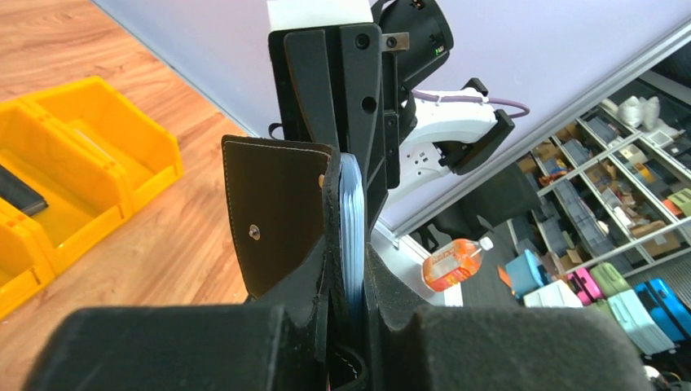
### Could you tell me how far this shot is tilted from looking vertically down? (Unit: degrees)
60

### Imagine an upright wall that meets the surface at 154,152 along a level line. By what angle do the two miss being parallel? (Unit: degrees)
4

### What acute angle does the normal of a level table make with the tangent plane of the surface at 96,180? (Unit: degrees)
1

